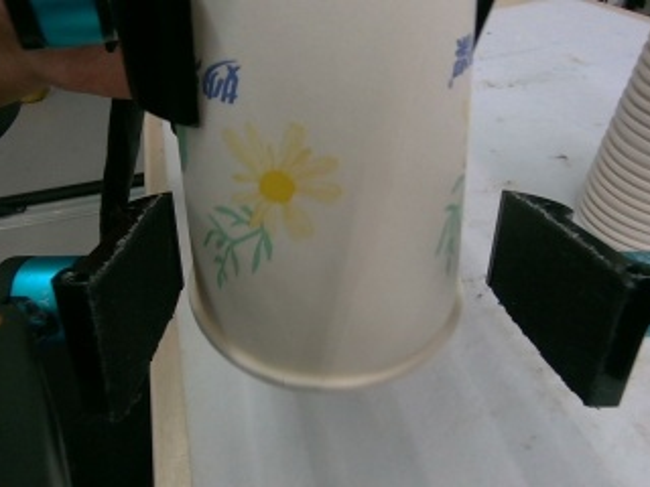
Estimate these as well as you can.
Determine whether the surface at (624, 356) or the surface at (25, 138) is closer to the camera. the surface at (624, 356)
distance camera the surface at (104, 321) 3 in
I want the one farther from the camera, the surface at (31, 240) or the surface at (464, 374). the surface at (31, 240)
Depth to the surface at (232, 98), please. 3 in
Where along the depth axis is the surface at (638, 455), counting from the camera? 6 in
So how far is the surface at (31, 240) from the surface at (25, 138)? 26 in
